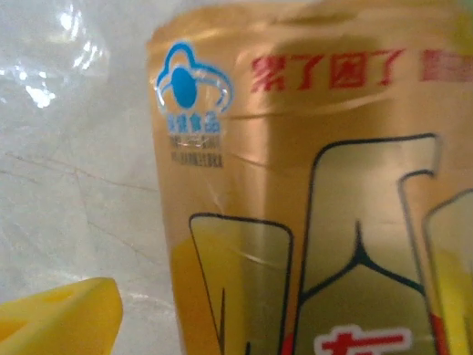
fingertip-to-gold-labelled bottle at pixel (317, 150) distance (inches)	2.2
